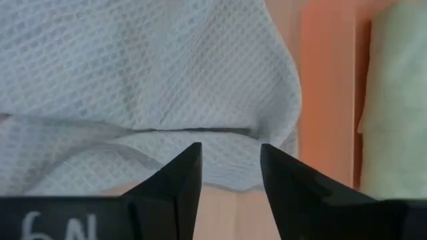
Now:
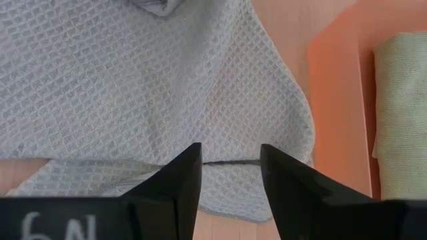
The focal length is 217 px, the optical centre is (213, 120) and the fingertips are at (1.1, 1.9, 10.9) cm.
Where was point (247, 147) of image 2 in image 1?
[229, 114]
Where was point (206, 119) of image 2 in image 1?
[187, 81]
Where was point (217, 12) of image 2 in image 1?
out of view
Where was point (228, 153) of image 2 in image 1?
[209, 119]
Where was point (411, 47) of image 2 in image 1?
[411, 18]
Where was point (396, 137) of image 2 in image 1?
[385, 111]
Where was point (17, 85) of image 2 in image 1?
out of view
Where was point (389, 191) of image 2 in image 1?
[371, 166]
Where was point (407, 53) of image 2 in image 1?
[406, 23]
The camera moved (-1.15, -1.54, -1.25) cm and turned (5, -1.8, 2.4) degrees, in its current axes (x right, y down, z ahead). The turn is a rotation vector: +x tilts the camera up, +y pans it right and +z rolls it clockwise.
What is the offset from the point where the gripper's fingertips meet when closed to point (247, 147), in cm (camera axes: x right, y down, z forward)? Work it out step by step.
Same point in image 1: (229, 114)
Lens distortion: small
Corrected for the turn = (229, 114) rotated by (-5, 1.8, -2.4) degrees = (236, 132)
Parallax in y = 132 − 147 = -15 px
Pixels from centre = 132 − 120 = 12 px
Depth = (focal length × move down − pixels from centre × move ahead) ÷ parallax = (217 × (-1.54) − 12 × (-1.25)) ÷ (-15) = (-334.18 − (-15)) ÷ (-15) = -319.18 ÷ (-15) = 21.3 cm
Right of the camera = (x − centre x) × depth ÷ focal length = (247 − 213) × 21.3 ÷ 217 = 3.3 cm
Down from the camera = (y − centre y) × depth ÷ focal length = (147 − 120) × 21.3 ÷ 217 = 2.7 cm
Offset = (right, down, depth) − fingertips = (3.3, 2.7, 21.3) − (1.1, 1.9, 10.9) = (2.2, 0.8, 10.4) cm
Between the fingers? no
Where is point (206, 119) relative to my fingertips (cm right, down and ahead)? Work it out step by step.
Same point in image 1: (187, 81)
Lens distortion: small
Corrected for the turn = (187, 81) rotated by (-5, 1.8, -2.4) degrees = (193, 101)
Parallax in y = 101 − 119 = -18 px
Pixels from centre = 101 − 120 = -19 px
Depth = (focal length × move down − pixels from centre × move ahead) ÷ parallax = (217 × (-1.54) − (-19) × (-1.25)) ÷ (-18) = (-334.18 − 23.75) ÷ (-18) = -357.93 ÷ (-18) = 19.9 cm
Right of the camera = (x − centre x) × depth ÷ focal length = (206 − 213) × 19.9 ÷ 217 = -0.6 cm
Down from the camera = (y − centre y) × depth ÷ focal length = (119 − 120) × 19.9 ÷ 217 = -0.1 cm
Offset = (right, down, depth) − fingertips = (-0.6, -0.1, 19.9) − (1.1, 1.9, 10.9) = (-1.7, -2.0, 9.0) cm
Between the fingers? no
